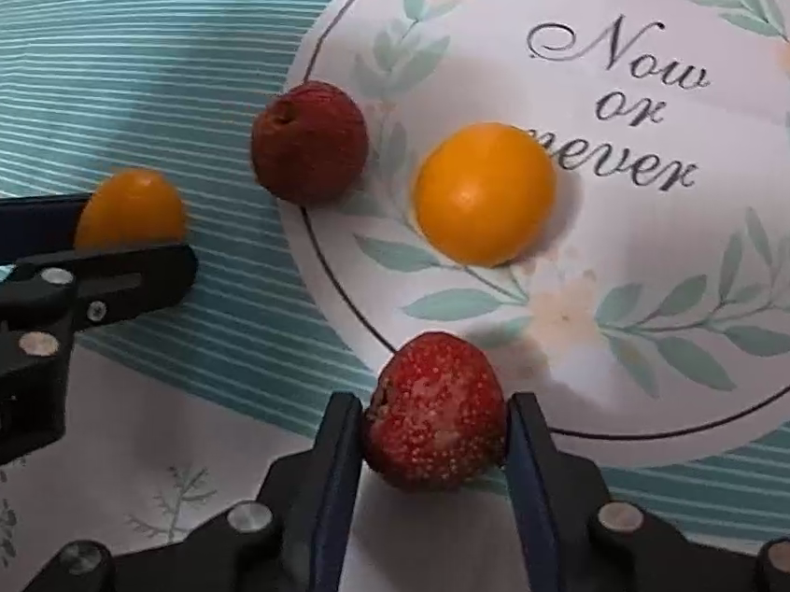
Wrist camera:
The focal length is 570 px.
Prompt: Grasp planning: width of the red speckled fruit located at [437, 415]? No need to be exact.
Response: It's about 3 centimeters across.

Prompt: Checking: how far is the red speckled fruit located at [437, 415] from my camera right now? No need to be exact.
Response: It's roughly 10 centimeters from the lens.

